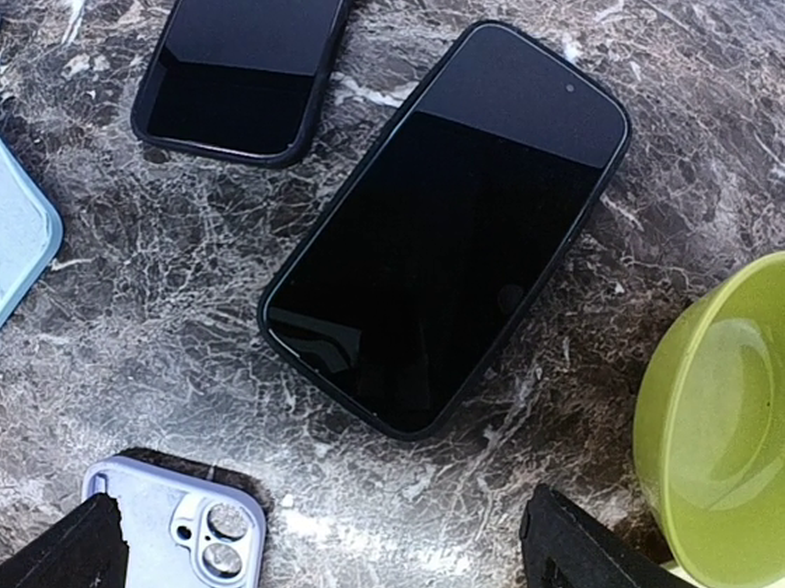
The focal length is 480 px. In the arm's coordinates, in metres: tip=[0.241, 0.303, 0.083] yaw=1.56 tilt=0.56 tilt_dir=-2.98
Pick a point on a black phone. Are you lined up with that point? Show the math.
Black phone: at (449, 227)
Spot straight below the gripper: (347, 451)
Error right in the picture: about 0.035 m
Error up in the picture: about 0.076 m
Picture right, in the arm's axes = (cos(yaw), sin(yaw)) = (cos(1.56), sin(1.56)) = (0.011, 1.000)
Picture up, in the arm's axes = (-sin(yaw), cos(yaw)) = (-1.000, 0.011)
Move = error right * picture right + error up * picture up = 0.035 * (0.011, 1.000) + 0.076 * (-1.000, 0.011) = (-0.076, 0.036) m
Goal = tip + move = (0.241, 0.303) + (-0.076, 0.036) = (0.165, 0.339) m
Distance to move = sqrt((-0.076)^2 + 0.036^2) = 0.084 m
Lined up (within 0.02 m)? 0.084 >= 0.02, so no
